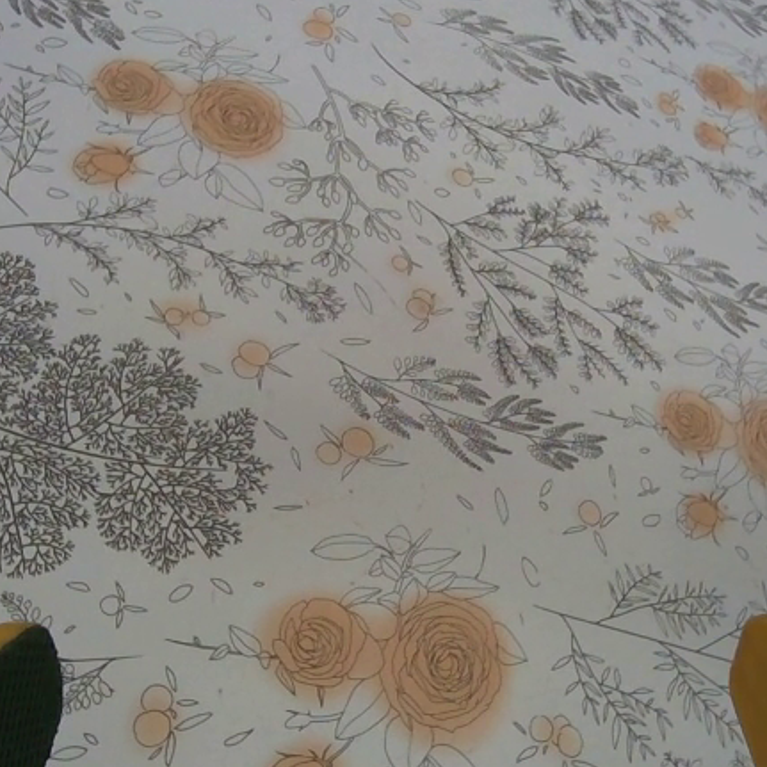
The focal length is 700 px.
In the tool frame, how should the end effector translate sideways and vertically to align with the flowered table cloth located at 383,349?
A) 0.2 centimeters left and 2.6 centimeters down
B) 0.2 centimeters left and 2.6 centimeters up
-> A)
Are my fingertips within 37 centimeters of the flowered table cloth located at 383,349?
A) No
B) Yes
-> B)
